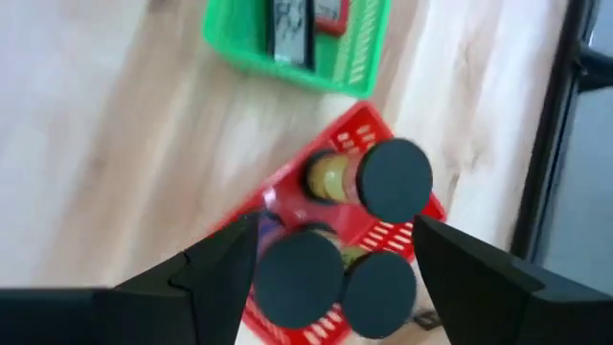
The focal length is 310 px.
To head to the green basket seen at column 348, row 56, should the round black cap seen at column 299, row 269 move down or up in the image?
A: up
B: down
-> A
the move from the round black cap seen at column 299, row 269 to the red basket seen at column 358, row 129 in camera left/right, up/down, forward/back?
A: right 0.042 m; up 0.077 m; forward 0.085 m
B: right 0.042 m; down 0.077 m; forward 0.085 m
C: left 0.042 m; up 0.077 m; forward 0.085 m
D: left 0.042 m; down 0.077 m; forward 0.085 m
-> A
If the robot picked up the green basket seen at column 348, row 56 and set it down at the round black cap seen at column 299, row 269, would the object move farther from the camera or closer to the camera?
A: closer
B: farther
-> A
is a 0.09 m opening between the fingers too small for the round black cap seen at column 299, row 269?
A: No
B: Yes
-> A
